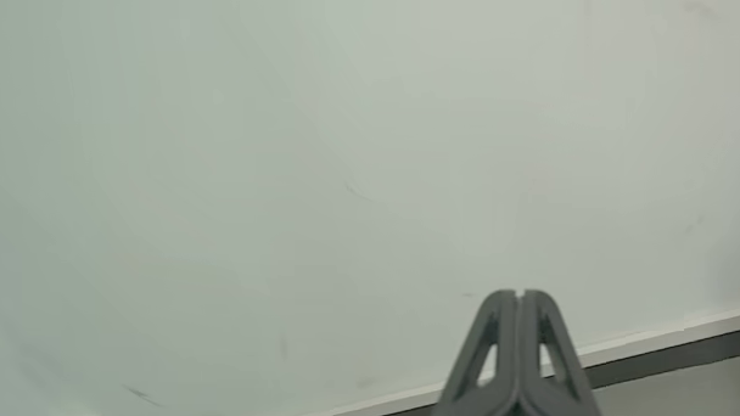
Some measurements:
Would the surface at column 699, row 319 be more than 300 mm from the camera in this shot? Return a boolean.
True

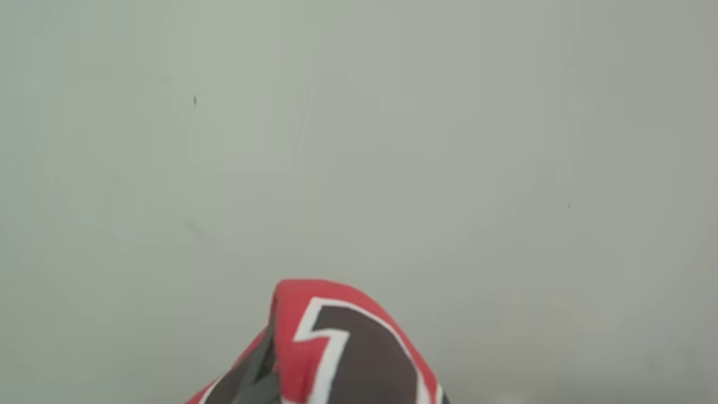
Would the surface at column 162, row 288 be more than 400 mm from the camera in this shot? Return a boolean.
True

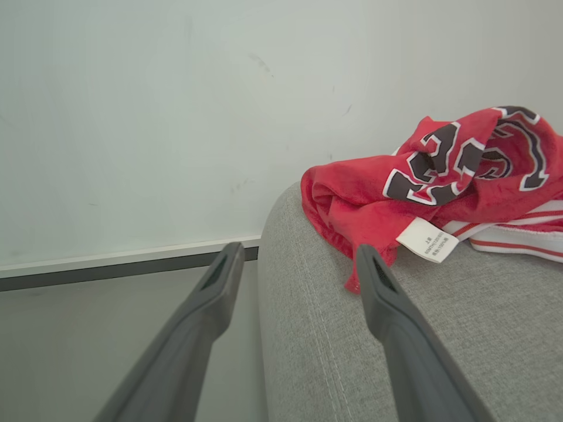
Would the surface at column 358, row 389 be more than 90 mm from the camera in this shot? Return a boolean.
True

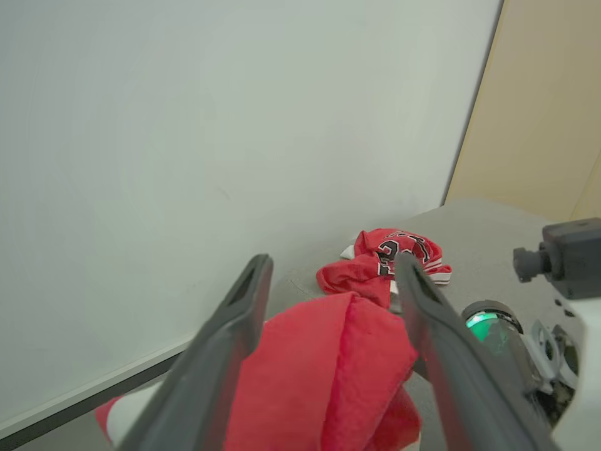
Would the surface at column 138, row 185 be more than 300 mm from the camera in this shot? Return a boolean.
True

